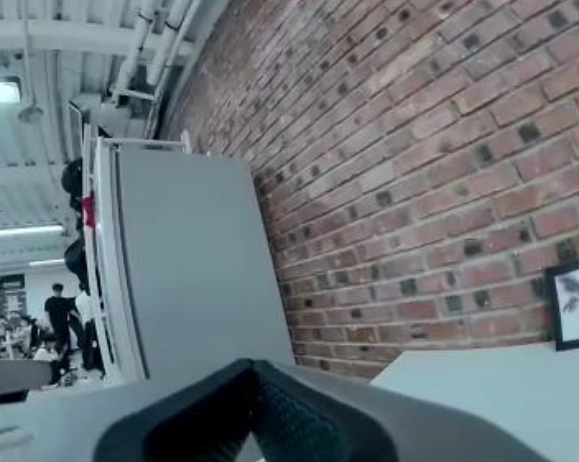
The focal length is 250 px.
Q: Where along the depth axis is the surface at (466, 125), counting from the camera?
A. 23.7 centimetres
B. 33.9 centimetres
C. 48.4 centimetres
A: C
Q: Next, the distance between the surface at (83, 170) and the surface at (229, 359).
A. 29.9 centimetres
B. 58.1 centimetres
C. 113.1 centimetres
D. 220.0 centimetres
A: C
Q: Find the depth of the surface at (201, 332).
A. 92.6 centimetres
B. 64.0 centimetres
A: B
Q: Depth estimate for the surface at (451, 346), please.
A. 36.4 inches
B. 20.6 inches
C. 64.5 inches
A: B
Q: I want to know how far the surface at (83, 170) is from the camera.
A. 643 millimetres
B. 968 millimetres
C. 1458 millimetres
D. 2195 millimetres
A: B
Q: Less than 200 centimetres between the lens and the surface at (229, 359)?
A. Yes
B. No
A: A
